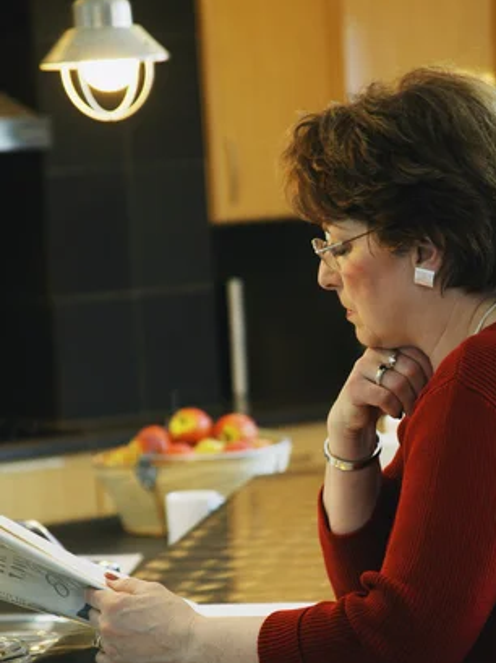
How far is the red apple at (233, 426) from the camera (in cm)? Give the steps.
Opposite edges: (213, 428), (257, 428)
True span ≈ 8.6 cm
Apparent span = 257 - 213 = 44 px
Focal length ≈ 2300 px
Depth = focal length · true span / apparent span = 2300 · 8.6 / 44 = 449.5 cm
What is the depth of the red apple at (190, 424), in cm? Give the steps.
Opposite edges: (167, 426), (213, 426)
True span ≈ 8.8 cm
Apparent span = 213 - 167 = 46 px
Depth = focal length · true span / apparent span = 2300 · 8.8 / 46 = 440.0 cm
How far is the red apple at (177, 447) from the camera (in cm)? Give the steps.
Opposite edges: (166, 447), (192, 449)
True span ≈ 4.8 cm
Apparent span = √((192 - 166)² + (449 - 447)²) = 26 px
Depth = focal length · true span / apparent span = 2300 · 4.8 / 26 = 424.6 cm
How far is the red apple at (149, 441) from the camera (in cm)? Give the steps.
Opposite edges: (134, 439), (169, 439)
True span ≈ 6.6 cm
Apparent span = 169 - 134 = 35 px
Depth = focal length · true span / apparent span = 2300 · 6.6 / 35 = 433.7 cm
